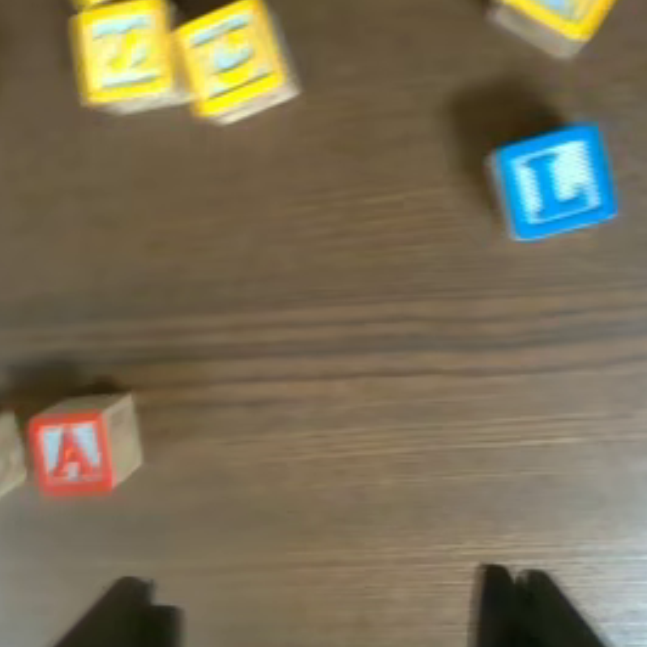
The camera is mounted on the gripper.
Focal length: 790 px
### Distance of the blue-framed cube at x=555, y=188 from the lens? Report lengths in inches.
10

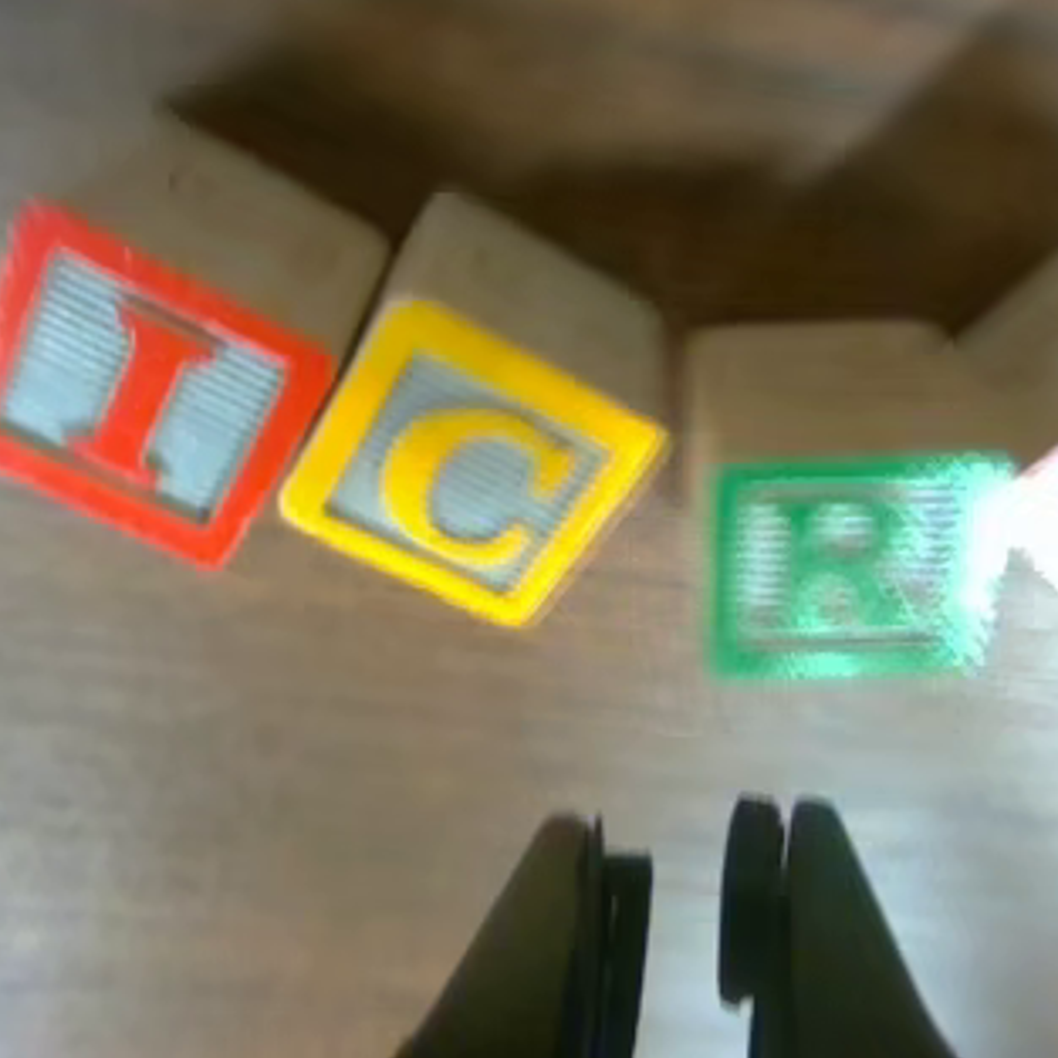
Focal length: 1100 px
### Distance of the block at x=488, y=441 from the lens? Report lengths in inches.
4

